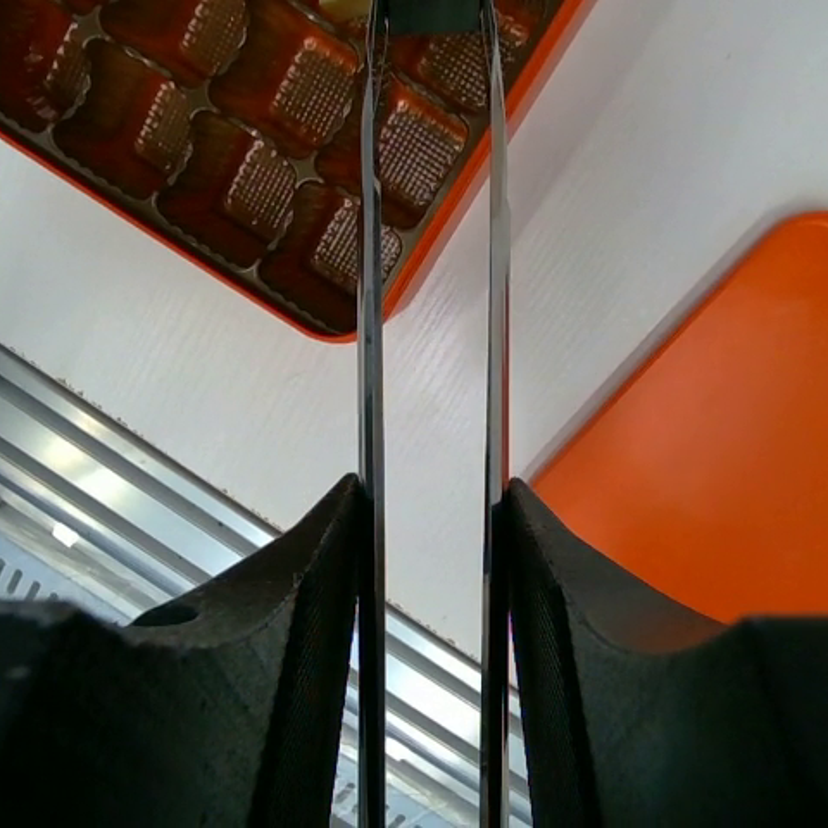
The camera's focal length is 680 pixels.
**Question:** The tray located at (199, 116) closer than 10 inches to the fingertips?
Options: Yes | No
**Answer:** Yes

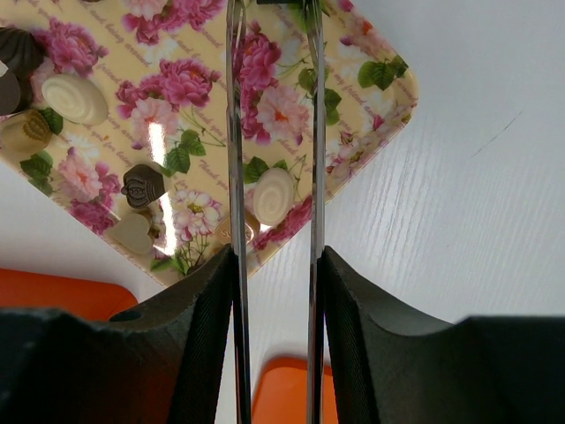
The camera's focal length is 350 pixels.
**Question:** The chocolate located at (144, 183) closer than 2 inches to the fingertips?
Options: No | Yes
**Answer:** No

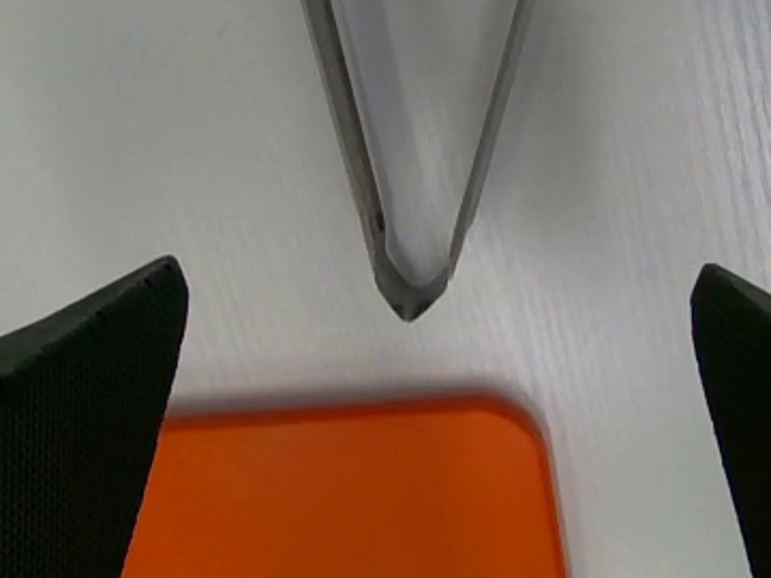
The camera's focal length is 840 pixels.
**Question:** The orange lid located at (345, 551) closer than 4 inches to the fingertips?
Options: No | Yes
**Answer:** No

